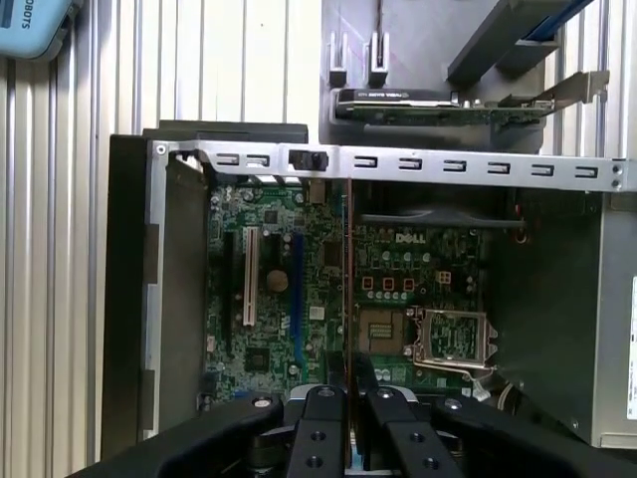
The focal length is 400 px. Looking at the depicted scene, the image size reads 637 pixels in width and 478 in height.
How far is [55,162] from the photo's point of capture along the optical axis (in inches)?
14.41

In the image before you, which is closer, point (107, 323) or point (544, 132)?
point (107, 323)

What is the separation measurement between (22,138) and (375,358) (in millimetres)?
388

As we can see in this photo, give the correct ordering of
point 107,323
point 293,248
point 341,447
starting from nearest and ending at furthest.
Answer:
point 341,447 < point 107,323 < point 293,248

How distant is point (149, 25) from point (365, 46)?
202 millimetres

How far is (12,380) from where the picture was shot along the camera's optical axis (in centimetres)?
36.9

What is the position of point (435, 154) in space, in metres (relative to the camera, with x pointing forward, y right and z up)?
(0.194, 0.058, 0.044)

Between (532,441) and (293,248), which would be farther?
(293,248)

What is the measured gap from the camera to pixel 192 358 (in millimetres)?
330

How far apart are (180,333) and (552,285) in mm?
268

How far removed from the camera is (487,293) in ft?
1.158

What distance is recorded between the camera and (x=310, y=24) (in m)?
0.361

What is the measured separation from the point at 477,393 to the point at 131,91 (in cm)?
42.3

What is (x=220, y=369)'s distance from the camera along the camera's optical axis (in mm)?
354

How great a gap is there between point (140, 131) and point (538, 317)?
365 mm

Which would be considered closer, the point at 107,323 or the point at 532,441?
the point at 532,441

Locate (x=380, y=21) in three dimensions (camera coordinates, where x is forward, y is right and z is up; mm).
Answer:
(356, 56, 202)

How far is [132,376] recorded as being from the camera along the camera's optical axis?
20.0 centimetres

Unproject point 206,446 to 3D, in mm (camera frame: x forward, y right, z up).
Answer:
(89, -26, -46)

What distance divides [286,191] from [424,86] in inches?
6.25

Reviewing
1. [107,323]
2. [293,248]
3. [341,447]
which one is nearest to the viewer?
[341,447]

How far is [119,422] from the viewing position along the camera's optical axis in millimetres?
201

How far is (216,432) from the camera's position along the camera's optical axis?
9.3 centimetres
